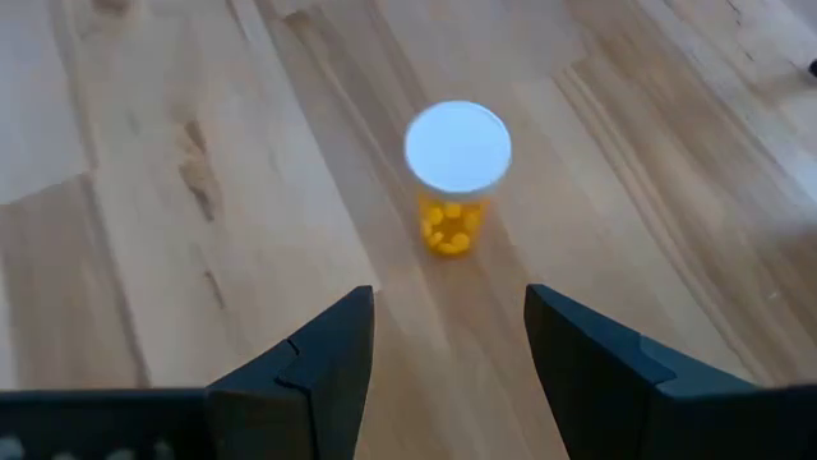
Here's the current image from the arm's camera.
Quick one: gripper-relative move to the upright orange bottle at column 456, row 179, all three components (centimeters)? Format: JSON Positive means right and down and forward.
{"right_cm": -0.1, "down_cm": -3.2, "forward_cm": 0.1}
